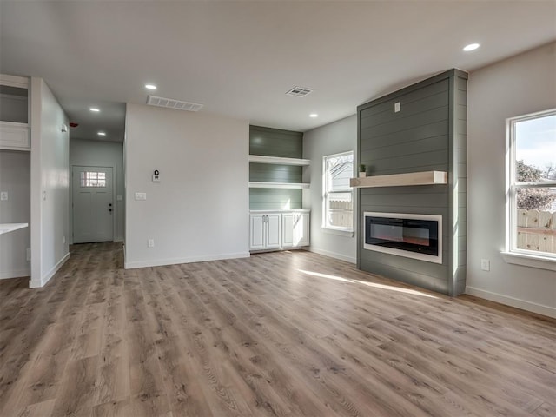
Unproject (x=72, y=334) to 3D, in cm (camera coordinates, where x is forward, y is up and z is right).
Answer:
(253, -109, -177)

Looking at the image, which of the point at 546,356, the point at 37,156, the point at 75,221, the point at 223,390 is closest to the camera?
the point at 223,390

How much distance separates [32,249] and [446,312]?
5103 mm

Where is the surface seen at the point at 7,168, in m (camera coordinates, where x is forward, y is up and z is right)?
(4.24, 0.57, -3.92)

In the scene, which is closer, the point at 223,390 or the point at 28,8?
the point at 223,390

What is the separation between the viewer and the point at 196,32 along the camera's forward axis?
2.75 m

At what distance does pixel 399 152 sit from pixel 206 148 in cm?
337

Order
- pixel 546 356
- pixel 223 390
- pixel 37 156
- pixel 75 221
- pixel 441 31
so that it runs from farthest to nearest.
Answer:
1. pixel 75 221
2. pixel 37 156
3. pixel 441 31
4. pixel 546 356
5. pixel 223 390

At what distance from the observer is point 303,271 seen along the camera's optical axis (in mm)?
4781

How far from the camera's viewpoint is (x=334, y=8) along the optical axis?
7.85 ft

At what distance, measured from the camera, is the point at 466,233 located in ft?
11.9

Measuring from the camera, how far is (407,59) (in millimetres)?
3262

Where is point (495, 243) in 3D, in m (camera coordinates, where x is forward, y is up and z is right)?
(3.35, -0.40, 2.49)

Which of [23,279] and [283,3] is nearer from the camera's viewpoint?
[283,3]

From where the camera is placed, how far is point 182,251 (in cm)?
531

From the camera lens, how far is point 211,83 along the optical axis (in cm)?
400

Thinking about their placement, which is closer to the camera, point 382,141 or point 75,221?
point 382,141

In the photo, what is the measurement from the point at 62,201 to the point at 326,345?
5413 millimetres

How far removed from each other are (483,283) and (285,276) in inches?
99.5

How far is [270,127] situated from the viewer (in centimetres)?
650

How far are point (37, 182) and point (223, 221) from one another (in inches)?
113

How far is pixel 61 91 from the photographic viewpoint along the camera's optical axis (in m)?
4.30

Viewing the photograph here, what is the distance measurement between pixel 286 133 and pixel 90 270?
4704 millimetres
